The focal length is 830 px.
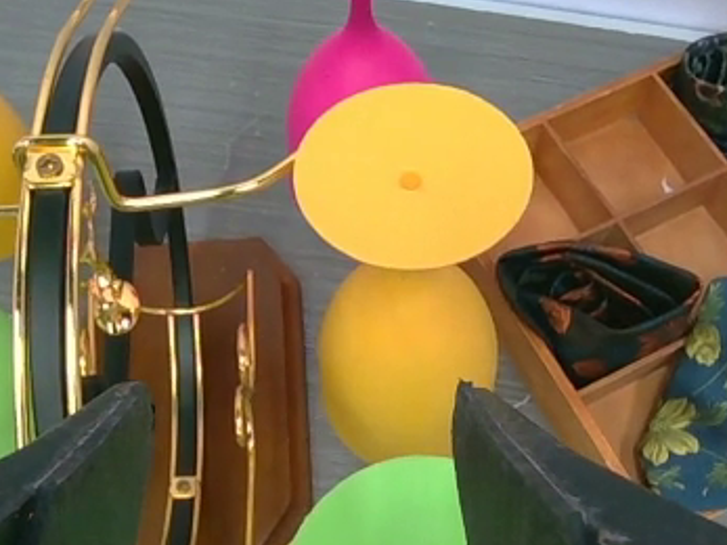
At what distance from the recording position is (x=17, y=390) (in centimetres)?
22.0

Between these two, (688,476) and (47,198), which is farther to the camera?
(688,476)

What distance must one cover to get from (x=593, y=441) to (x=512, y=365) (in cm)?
8.3

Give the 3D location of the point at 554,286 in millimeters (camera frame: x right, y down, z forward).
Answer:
(112, 8, 493)

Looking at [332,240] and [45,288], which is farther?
[332,240]

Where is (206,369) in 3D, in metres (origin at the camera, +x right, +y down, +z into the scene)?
(-0.097, 0.060, 0.502)

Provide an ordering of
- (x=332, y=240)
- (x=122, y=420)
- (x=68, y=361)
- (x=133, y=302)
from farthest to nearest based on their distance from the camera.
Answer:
(x=133, y=302), (x=332, y=240), (x=68, y=361), (x=122, y=420)

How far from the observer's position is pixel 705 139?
21.21 inches

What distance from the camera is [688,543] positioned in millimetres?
77

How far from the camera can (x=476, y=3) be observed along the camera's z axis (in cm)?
65.7

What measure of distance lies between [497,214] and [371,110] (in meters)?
0.058

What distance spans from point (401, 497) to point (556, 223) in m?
0.378

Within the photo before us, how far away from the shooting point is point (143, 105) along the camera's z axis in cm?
39.5

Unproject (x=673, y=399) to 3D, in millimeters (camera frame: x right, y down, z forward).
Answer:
(174, 72, 472)

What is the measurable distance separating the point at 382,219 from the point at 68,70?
11.4cm

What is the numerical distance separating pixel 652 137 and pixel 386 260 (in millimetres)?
404

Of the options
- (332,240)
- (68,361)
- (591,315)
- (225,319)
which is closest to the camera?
(68,361)

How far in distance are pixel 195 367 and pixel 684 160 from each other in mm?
351

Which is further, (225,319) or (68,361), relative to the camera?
(225,319)

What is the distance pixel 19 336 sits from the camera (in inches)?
8.75

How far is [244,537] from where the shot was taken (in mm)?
453

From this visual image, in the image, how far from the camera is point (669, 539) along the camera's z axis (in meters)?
0.079

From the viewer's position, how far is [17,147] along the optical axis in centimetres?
24.0
